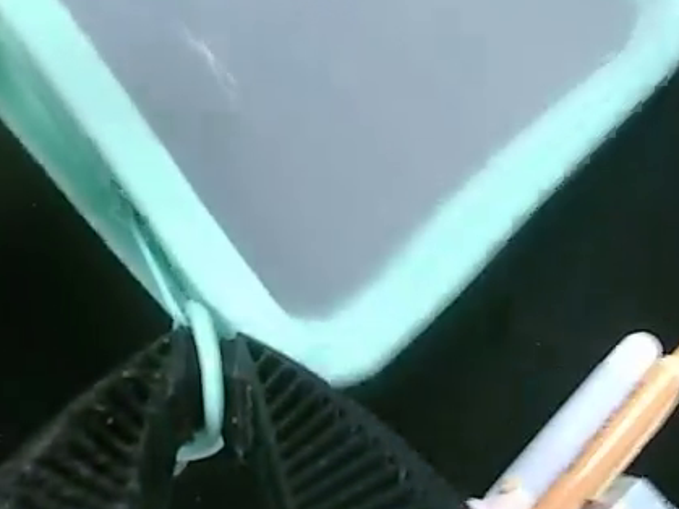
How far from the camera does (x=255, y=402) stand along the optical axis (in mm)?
112

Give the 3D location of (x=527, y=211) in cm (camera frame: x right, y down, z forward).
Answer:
(6.0, -1.4, 24.2)

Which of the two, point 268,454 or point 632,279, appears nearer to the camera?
point 268,454

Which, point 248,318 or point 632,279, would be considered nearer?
point 248,318

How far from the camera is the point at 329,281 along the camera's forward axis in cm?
22.4

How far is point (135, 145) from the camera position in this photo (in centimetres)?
14.6

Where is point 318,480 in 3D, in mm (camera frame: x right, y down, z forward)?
(-3, 29, 96)

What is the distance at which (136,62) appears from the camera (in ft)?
0.669

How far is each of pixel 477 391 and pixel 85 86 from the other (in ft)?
0.499

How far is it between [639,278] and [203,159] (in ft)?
0.487

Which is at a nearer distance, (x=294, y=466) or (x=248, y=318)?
(x=294, y=466)

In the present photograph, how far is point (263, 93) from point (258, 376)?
12.6cm

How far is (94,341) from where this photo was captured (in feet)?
0.690

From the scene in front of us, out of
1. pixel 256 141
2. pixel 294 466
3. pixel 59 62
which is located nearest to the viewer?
pixel 294 466

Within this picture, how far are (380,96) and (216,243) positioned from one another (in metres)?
0.109

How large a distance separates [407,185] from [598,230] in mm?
66

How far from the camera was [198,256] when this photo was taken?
0.148m

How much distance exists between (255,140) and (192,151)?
21 millimetres

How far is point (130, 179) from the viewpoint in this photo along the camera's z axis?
0.474 ft

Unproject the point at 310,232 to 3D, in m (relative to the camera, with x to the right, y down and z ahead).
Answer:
(-0.009, -0.007, 0.224)

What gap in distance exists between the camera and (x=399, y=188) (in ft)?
0.780

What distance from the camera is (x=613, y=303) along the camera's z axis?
0.821 ft

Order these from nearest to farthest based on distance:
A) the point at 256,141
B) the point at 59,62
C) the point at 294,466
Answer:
the point at 294,466, the point at 59,62, the point at 256,141
